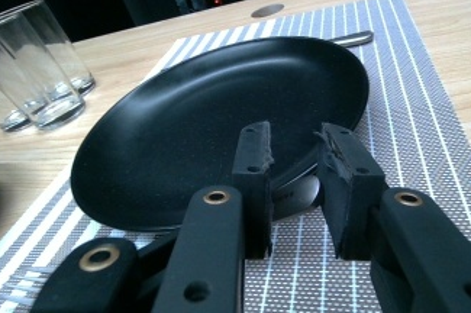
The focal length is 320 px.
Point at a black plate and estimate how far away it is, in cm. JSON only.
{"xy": [157, 149], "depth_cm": 23.7}
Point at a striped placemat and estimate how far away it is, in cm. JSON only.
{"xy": [409, 131], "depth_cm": 19.2}
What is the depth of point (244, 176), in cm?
7.5
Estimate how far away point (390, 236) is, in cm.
6.4
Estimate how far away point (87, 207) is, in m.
0.175
